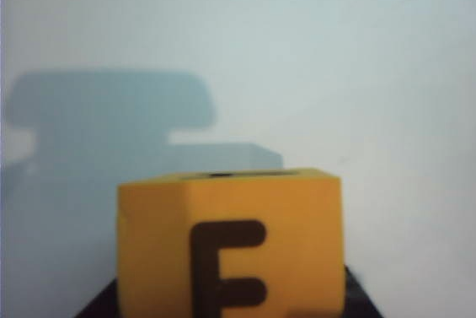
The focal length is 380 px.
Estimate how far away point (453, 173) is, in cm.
16.6
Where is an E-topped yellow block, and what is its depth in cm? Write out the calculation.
Location: (231, 244)
Edge pixels: (118, 243), (342, 243)
Span in the image = 342 - 118 = 224 px
Real span: about 4.4 cm
Depth = focal length * real span / span in the image = 380 * 4.4 / 224 = 7.5 cm
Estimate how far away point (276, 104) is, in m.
0.167
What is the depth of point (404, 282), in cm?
16.1
